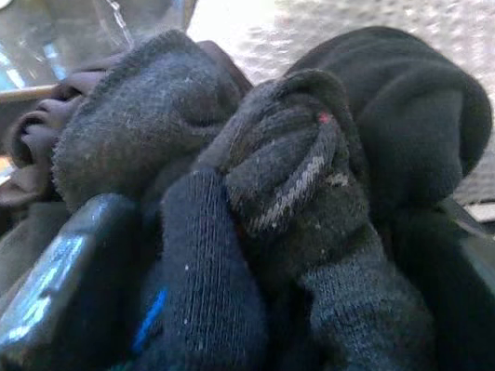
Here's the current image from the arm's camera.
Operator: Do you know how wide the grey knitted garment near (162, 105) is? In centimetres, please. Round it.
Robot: That'd be about 3 centimetres.
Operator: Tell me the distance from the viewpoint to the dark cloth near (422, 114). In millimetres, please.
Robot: The depth is 88 millimetres.
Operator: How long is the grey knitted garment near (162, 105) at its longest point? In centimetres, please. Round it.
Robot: Best guess, 6 centimetres.
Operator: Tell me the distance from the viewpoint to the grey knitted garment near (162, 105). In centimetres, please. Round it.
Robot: Its depth is about 10 centimetres.
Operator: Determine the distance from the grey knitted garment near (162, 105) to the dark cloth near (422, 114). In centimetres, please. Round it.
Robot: Around 6 centimetres, point to point.
